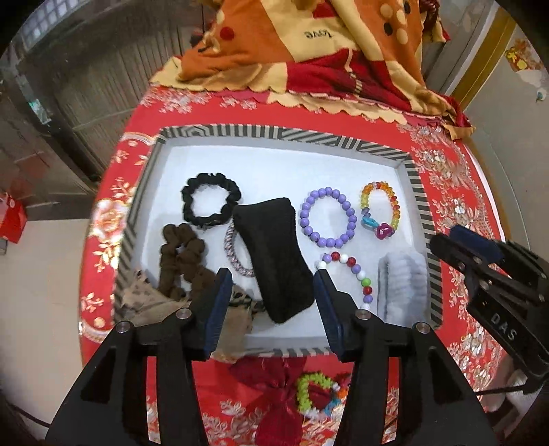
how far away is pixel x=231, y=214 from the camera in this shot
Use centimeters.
It's about 21.3 centimeters away.
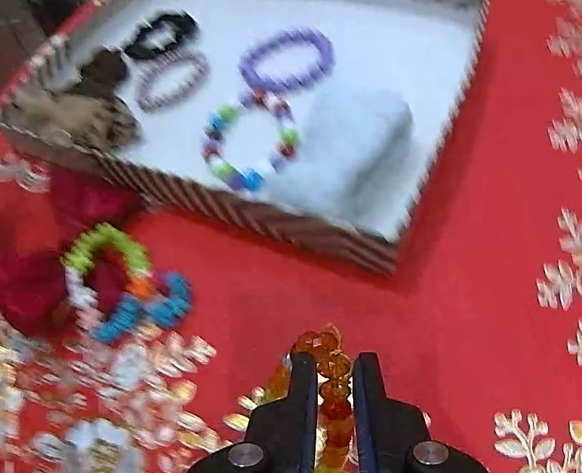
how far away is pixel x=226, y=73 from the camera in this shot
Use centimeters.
It's about 30.7 centimeters away.
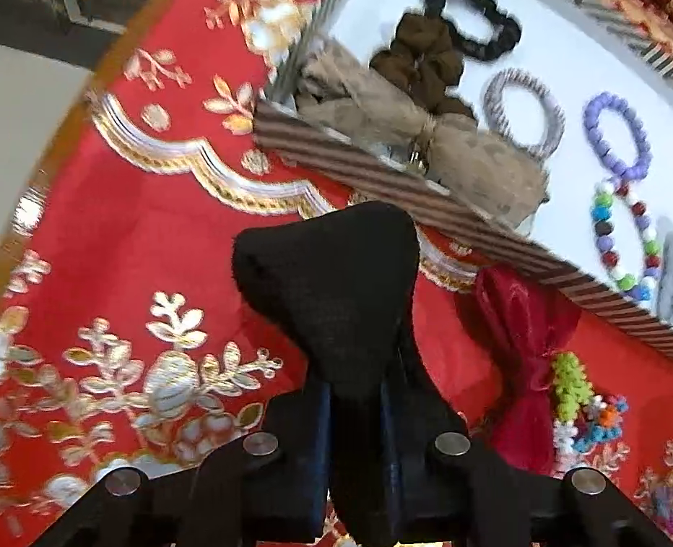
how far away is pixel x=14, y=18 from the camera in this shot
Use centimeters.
It's about 93.8 centimeters away.
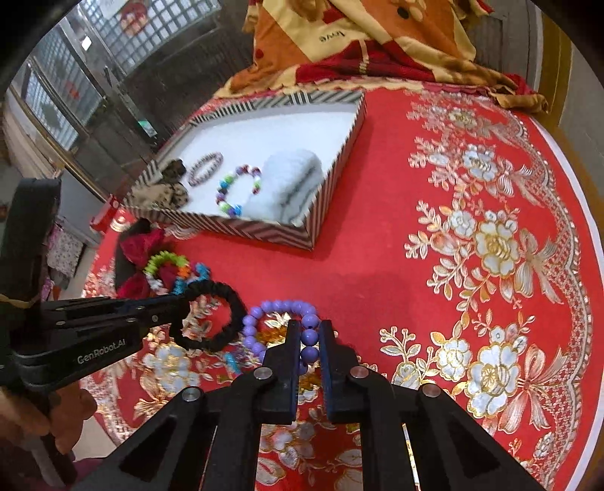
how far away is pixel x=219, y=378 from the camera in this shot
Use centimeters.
It's about 16.3 centimeters away.
